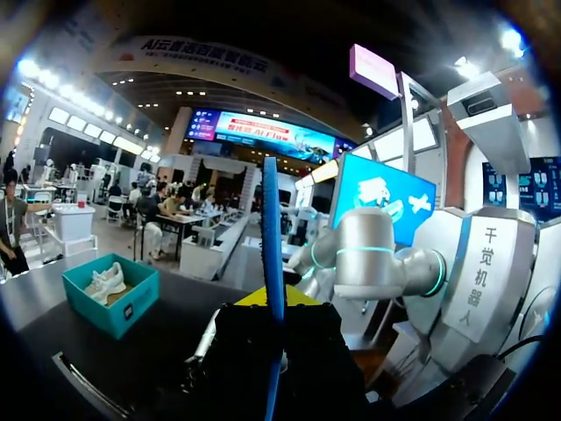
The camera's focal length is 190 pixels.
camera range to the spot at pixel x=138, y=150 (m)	4.93
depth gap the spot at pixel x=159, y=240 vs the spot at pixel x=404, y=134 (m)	0.95
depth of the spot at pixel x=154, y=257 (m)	2.57
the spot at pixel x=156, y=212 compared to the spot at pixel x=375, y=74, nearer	spot at pixel x=375, y=74
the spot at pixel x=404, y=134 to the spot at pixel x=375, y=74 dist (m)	0.78
